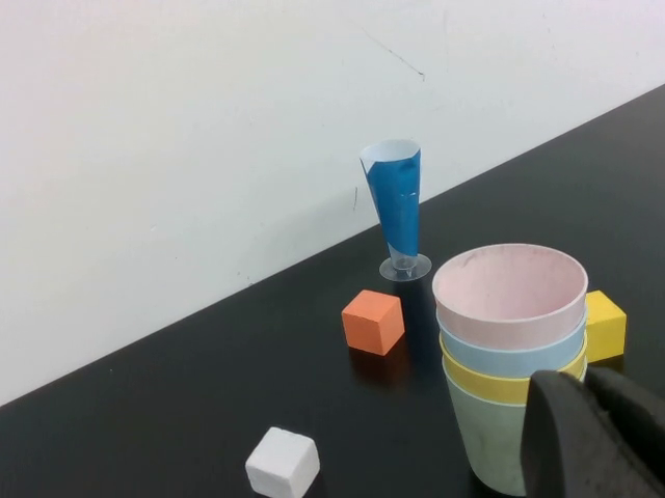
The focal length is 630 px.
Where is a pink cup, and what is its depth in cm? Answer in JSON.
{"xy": [506, 296], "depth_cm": 36.1}
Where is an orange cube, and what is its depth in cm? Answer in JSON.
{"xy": [372, 321], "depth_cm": 49.4}
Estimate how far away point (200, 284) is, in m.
0.614
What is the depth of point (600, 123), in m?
0.875
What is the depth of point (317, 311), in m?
0.586
